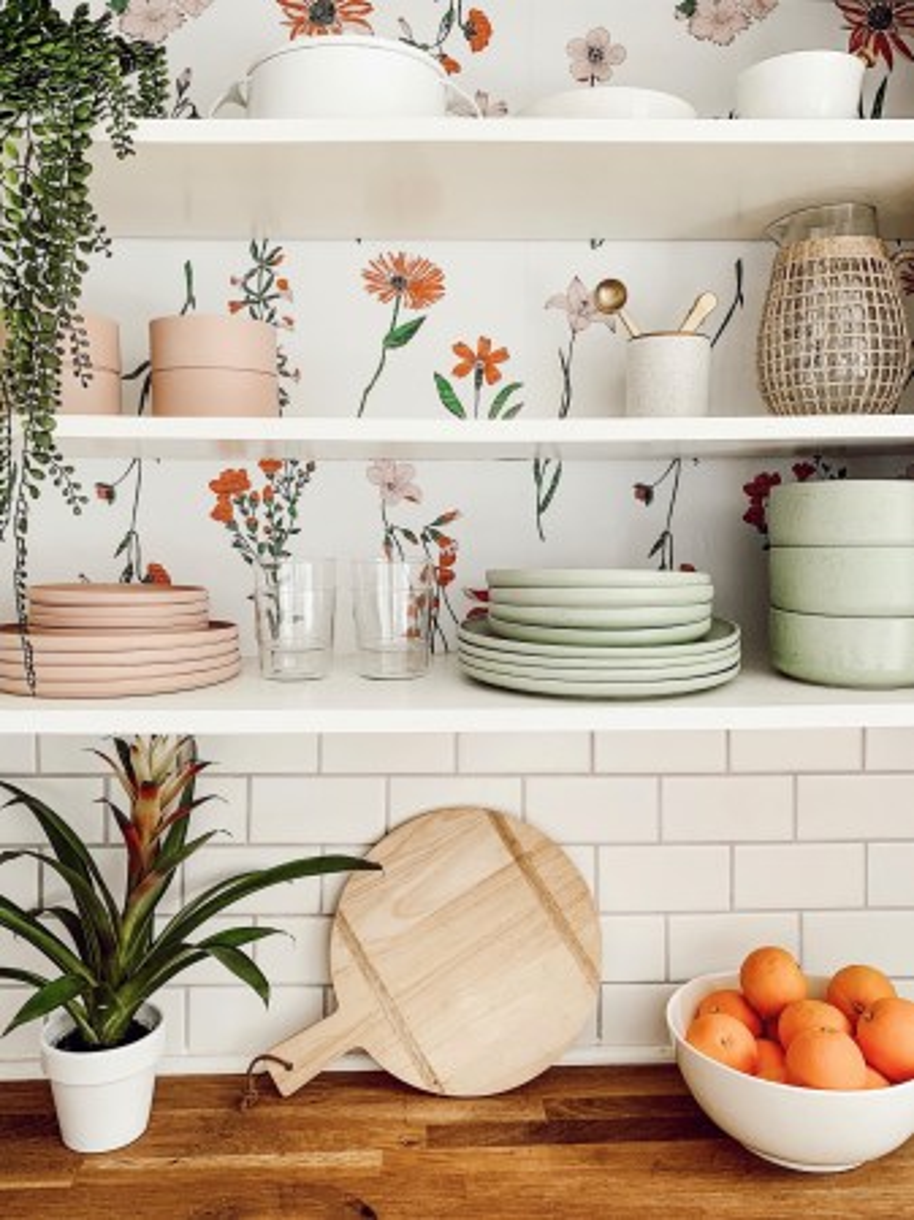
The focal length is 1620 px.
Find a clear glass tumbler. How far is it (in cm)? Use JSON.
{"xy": [296, 619], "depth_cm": 166.0}
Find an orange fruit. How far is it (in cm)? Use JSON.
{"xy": [825, 1061], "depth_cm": 158.0}
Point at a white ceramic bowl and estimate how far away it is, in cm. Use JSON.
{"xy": [611, 104], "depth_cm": 154.4}
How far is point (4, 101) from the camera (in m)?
1.413
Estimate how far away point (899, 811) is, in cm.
185.2
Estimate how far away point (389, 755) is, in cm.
183.5
